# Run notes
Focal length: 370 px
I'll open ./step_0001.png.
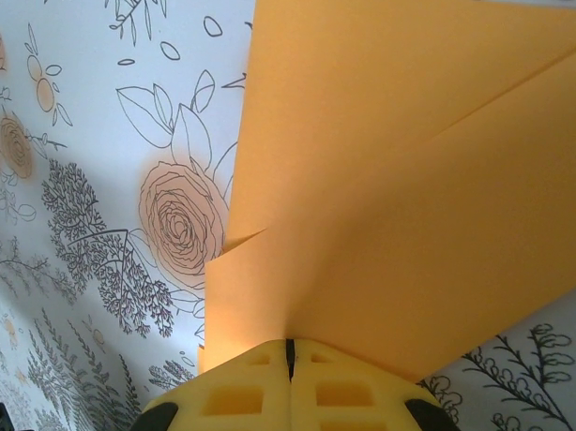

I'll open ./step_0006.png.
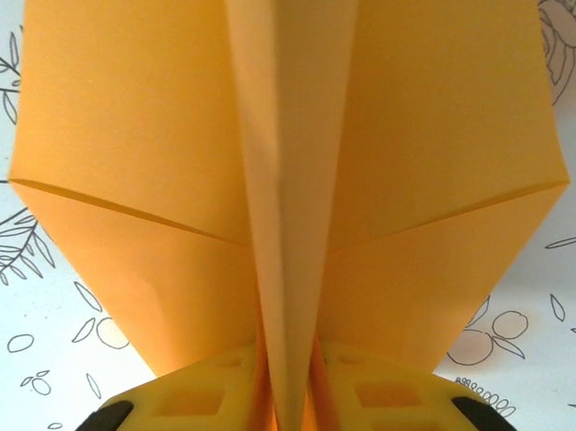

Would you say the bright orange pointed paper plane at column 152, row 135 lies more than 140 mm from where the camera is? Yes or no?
no
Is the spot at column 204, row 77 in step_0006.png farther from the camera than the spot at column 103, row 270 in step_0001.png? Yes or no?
no
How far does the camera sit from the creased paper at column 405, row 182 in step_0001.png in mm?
about 66 mm
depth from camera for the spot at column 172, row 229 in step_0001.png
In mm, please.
about 110 mm
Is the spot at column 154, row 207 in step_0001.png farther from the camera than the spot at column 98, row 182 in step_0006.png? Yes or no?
yes
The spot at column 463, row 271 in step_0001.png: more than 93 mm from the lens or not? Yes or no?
no
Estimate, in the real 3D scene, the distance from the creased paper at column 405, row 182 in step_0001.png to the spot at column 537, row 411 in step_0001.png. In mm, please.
about 47 mm
